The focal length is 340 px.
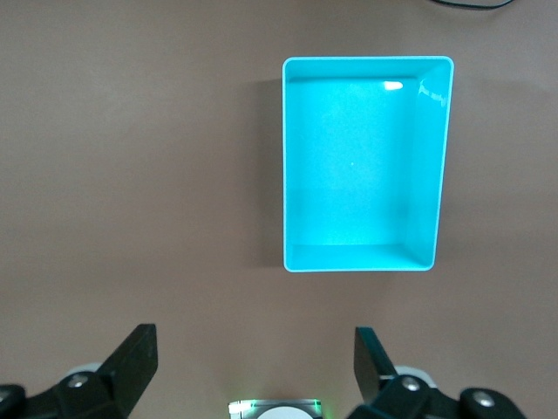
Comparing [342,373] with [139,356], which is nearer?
[139,356]

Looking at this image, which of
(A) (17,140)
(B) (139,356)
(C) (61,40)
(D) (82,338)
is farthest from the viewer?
(D) (82,338)

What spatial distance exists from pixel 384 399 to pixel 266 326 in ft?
1.99

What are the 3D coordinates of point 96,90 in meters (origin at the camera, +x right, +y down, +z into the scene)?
(-0.317, -0.207, 0.574)

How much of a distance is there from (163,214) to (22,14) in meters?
0.39

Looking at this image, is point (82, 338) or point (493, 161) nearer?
point (493, 161)

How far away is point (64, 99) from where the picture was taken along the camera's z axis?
0.58m

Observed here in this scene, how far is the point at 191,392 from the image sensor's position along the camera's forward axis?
710mm

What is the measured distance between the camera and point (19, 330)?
0.68 metres

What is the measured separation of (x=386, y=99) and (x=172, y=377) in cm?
68.9

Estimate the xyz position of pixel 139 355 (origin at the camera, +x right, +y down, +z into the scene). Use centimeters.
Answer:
(-5.5, 5.7, 13.1)

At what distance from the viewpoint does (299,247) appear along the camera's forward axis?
62.5 cm

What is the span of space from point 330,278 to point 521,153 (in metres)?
0.41

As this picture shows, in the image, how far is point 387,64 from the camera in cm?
49.0

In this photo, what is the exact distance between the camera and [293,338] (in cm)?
67.9

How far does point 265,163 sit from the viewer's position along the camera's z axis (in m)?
0.60

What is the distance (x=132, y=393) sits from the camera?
0.12 meters
